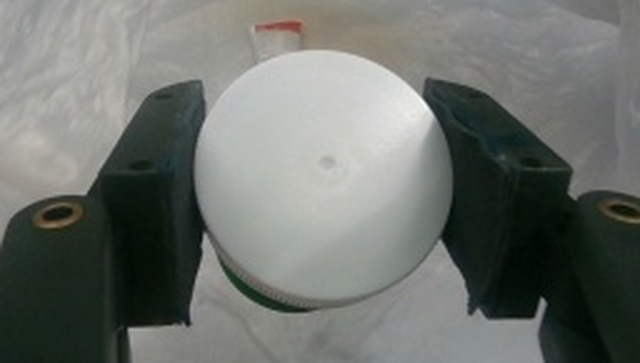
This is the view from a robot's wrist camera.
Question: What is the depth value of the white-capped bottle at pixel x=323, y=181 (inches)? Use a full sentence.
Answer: Along the camera's viewing axis, the white-capped bottle at pixel x=323, y=181 is 3.5 in out.

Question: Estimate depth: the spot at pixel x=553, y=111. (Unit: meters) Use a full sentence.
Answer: The spot at pixel x=553, y=111 is at a depth of 0.310 m.

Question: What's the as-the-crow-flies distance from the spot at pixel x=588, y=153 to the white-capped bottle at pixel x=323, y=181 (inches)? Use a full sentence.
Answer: The straight-line distance between the spot at pixel x=588, y=153 and the white-capped bottle at pixel x=323, y=181 is 9.7 in.

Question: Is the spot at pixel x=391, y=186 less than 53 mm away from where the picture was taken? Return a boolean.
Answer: false

